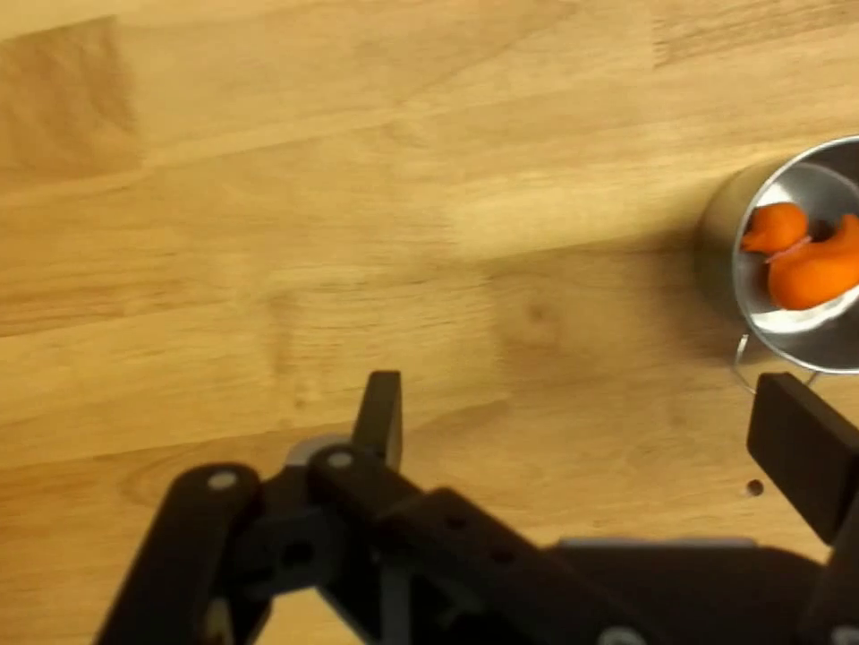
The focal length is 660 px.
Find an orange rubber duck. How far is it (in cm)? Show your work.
Location: (819, 270)
Edge pixels: (785, 203), (837, 297)
Apparent size = √((837 - 785)² + (297 - 203)²) = 107 px
True size ≈ 5.1 cm
Depth = focal length × true size / apparent size = 660 × 5.1 / 107 = 31.5 cm
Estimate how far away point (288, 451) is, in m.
0.37
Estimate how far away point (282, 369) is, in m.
0.37
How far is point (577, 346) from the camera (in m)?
0.35
